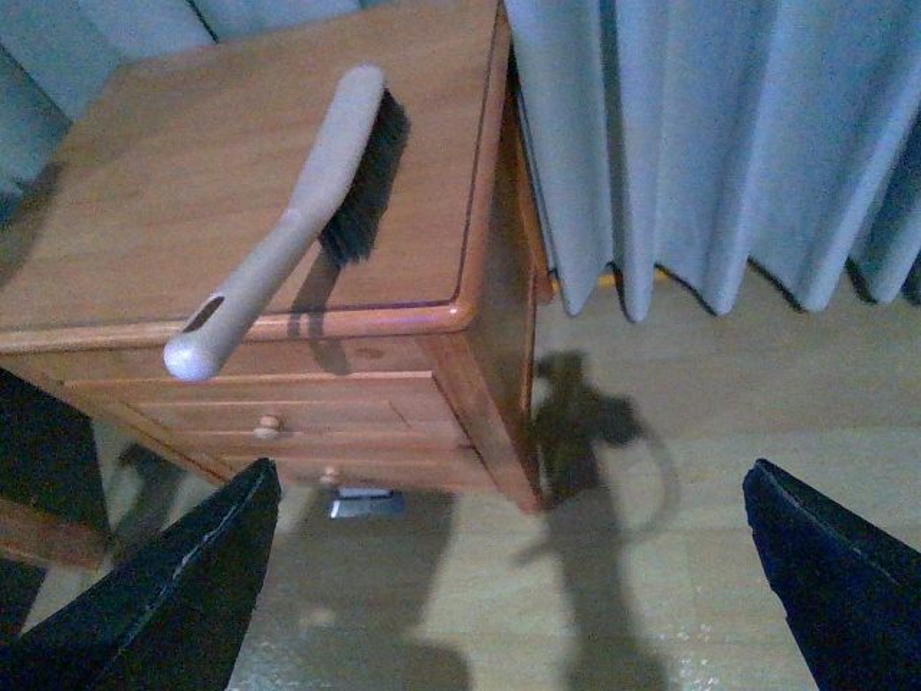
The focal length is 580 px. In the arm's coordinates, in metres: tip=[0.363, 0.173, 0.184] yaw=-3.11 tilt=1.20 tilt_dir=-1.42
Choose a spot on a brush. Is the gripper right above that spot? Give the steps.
Brush: pixel (311, 202)
Spot straight below the gripper: (594, 657)
Error right in the picture ≈ -0.131 m
Error up in the picture ≈ 0.236 m
Picture right, in the arm's axes = (cos(yaw), sin(yaw)) = (cos(-3.11), sin(-3.11)) = (-1.000, -0.032)
Picture up, in the arm's axes = (-sin(yaw), cos(yaw)) = (0.032, -1.000)
Move = error right · picture right + error up · picture up = -0.131 · (-1.000, -0.032) + 0.236 · (0.032, -1.000) = (0.139, -0.232) m
Target = tip + move = (0.363, 0.173) + (0.139, -0.232) = (0.502, -0.059) m
Distance to move = √(0.139² + (-0.232)²) = 0.270 m
Lined up (within 0.02 m)? 0.270 ≥ 0.02, so no
